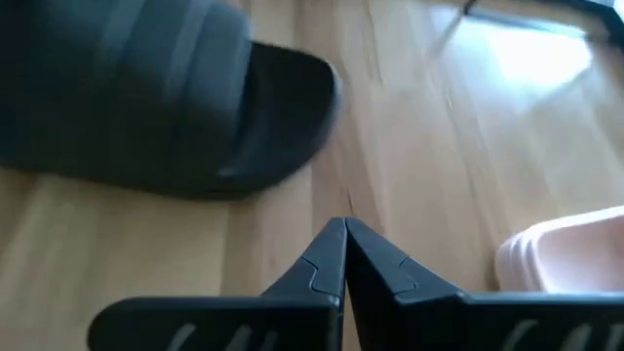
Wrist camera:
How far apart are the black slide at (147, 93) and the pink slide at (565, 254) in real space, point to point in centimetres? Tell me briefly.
Looks like 22.2 centimetres.
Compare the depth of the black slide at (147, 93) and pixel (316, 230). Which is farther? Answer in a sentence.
Pixel (316, 230) lies farther out.
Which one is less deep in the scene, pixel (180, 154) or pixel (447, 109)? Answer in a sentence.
Pretty sure it's pixel (180, 154).
